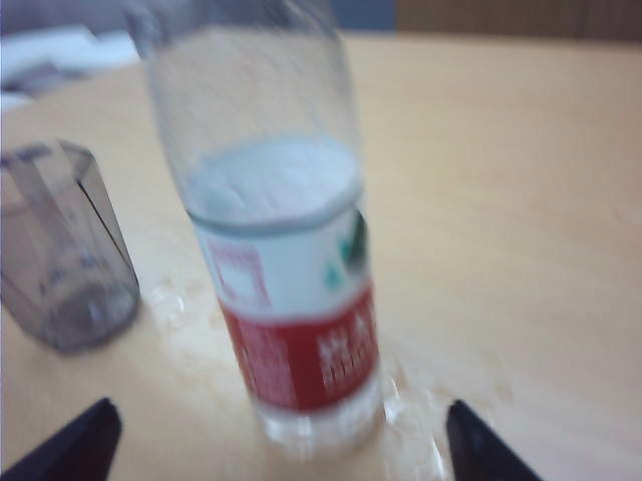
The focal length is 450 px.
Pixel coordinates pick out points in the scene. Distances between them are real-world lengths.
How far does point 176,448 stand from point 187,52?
18.1cm

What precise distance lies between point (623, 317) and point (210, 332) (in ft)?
0.777

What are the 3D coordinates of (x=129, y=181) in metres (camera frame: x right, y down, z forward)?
(-0.196, -0.057, 0.455)

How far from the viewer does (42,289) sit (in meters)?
0.253

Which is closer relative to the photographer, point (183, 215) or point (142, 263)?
point (142, 263)

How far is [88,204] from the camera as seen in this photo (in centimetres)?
25.9

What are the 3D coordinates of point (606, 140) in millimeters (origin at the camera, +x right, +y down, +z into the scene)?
(251, -88, 411)

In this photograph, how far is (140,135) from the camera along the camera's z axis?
548 mm

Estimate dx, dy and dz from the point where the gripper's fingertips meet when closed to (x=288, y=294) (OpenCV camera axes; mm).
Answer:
(-4, -19, 55)

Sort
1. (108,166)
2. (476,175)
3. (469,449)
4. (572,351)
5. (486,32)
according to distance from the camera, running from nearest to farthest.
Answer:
1. (469,449)
2. (572,351)
3. (476,175)
4. (108,166)
5. (486,32)

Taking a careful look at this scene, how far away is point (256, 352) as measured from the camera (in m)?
0.169

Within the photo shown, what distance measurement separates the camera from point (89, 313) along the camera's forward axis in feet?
0.903

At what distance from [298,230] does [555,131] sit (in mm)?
383

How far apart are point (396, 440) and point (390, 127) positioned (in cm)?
34.6

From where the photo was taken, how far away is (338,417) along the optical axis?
19.4cm

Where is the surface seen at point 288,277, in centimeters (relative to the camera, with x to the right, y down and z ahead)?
(-1.2, 1.2, 14.8)

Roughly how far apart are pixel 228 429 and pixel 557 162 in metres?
0.335

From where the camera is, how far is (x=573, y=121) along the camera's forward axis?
0.447 m

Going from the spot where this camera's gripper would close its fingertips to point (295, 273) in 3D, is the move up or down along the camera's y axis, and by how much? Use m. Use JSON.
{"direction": "up", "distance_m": 0.026}

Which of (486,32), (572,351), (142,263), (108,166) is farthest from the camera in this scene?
(486,32)

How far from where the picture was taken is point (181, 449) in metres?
0.219

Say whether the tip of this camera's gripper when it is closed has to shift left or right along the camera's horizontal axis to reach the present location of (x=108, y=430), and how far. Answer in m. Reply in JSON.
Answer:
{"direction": "left", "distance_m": 0.034}

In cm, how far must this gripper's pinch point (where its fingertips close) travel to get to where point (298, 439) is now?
12.0

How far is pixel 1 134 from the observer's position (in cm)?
60.7

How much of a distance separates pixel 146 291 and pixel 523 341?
0.242 m

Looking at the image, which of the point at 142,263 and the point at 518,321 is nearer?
the point at 518,321
